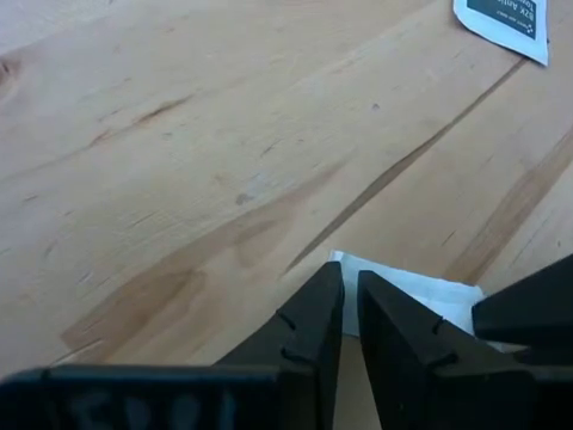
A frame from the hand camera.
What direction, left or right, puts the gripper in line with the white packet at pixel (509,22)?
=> right
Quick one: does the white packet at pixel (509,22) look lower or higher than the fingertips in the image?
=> higher
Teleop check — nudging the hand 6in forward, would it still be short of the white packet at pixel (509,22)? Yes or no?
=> no
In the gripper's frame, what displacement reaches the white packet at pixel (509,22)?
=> 3.0in right, 3.1in up, 3.4in forward
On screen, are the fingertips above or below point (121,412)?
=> above
